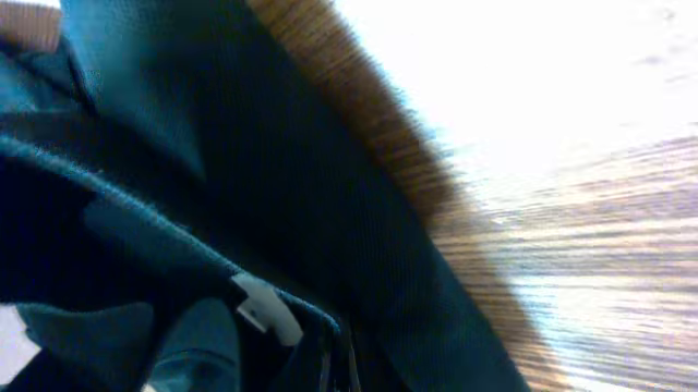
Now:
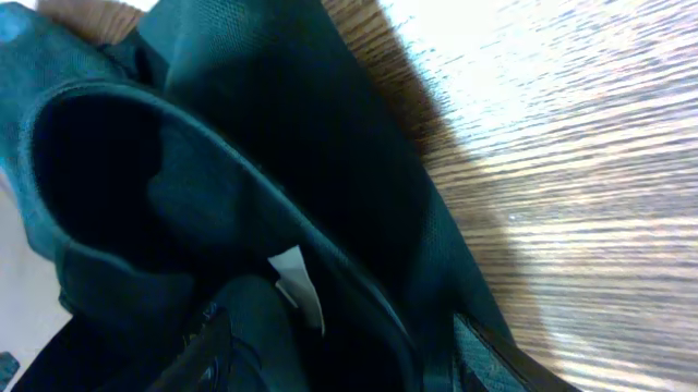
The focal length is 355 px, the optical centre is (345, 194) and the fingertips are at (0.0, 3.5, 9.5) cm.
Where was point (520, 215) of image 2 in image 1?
[508, 219]
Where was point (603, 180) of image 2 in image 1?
[607, 175]
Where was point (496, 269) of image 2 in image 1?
[487, 279]
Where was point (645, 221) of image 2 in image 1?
[663, 223]
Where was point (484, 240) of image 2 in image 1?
[470, 247]
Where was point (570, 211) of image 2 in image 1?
[569, 214]
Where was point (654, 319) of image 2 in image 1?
[681, 336]
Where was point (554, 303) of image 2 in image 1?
[558, 316]
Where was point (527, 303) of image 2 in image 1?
[526, 316]
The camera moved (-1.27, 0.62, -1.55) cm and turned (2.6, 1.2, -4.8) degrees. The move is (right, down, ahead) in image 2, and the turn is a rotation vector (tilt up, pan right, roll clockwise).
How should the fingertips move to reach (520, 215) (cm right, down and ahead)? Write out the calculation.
Match in image 1: (508, 219)
Lens distortion: small
Without the rotation = (508, 219) rotated by (-2.6, -1.2, 4.8) degrees = (497, 248)
Parallax in y = 248 - 215 = 33 px
Pixels from centre = 248 - 194 = 54 px
Depth = (focal length * move down - pixels from centre * move ahead) / parallax = (355 * 0.62 - 54 * (-1.55)) / 33 = (220.1 - (-83.7)) / 33 = 303.8 / 33 = 9.2 cm
Right of the camera = (x - centre x) * depth / focal length = (520 - 345) * 9.2 / 355 = 4.5 cm
Down from the camera = (y - centre y) * depth / focal length = (215 - 194) * 9.2 / 355 = 0.5 cm
Offset = (right, down, depth) - fingertips = (4.5, 0.5, 9.2) - (0.0, 3.5, 9.5) = (4.5, -3.0, -0.3) cm
Would the fingertips close on that exact spot? no
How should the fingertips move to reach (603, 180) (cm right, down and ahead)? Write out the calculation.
Match in image 1: (607, 175)
Lens distortion: small
Without the rotation = (607, 175) rotated by (-2.6, -1.2, 4.8) degrees = (596, 213)
Parallax in y = 213 - 180 = 33 px
Pixels from centre = 213 - 194 = 19 px
Depth = (focal length * move down - pixels from centre * move ahead) / parallax = (355 * 0.62 - 19 * (-1.55)) / 33 = (220.1 - (-29.45)) / 33 = 249.55 / 33 = 7.6 cm
Right of the camera = (x - centre x) * depth / focal length = (603 - 345) * 7.6 / 355 = 5.5 cm
Down from the camera = (y - centre y) * depth / focal length = (180 - 194) * 7.6 / 355 = -0.3 cm
Offset = (right, down, depth) - fingertips = (5.5, -0.3, 7.6) - (0.0, 3.5, 9.5) = (5.5, -3.8, -1.9) cm
Would the fingertips close on that exact spot? no
